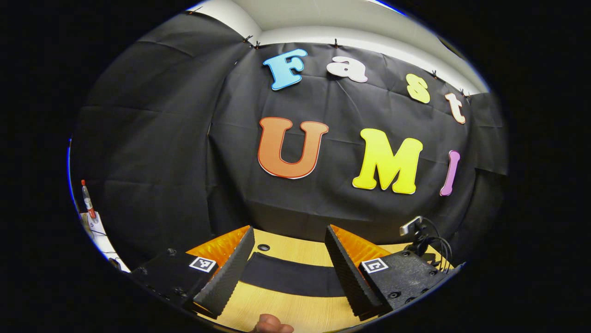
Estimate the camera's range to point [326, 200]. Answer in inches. From the viewpoint of this photo, point [326, 200] is 23.4 in away.
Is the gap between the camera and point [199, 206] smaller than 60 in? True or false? true
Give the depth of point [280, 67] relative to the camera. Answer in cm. From where the picture was taken, point [280, 67] is about 68.4 cm away.
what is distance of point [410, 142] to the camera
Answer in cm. Point [410, 142] is at a depth of 53.2 cm.
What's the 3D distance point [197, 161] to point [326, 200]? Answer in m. The distance of point [197, 161] from point [326, 200] is about 0.637 m.
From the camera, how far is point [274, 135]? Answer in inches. The distance from the camera to point [274, 135] is 25.2 in.
